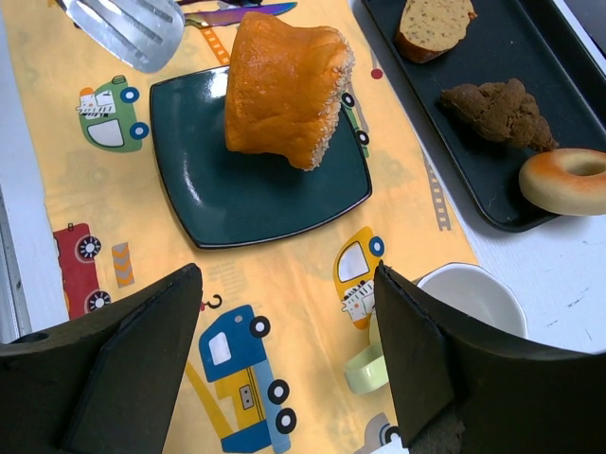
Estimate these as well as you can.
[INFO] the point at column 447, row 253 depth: 36.0 cm
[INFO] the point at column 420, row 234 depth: 36.2 cm
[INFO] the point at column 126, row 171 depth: 34.2 cm
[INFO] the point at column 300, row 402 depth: 30.2 cm
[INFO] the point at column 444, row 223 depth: 36.9 cm
